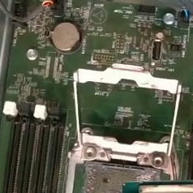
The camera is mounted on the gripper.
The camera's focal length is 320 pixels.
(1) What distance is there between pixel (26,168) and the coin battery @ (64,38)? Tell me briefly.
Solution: It comes to 9.3 centimetres.
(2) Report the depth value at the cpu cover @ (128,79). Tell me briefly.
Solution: The cpu cover @ (128,79) sits about 22.3 centimetres away.
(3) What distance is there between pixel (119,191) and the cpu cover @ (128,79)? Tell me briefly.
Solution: 7.7 centimetres
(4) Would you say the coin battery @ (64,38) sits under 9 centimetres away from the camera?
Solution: nope
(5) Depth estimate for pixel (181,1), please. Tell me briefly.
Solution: I'd say 19.1 centimetres.
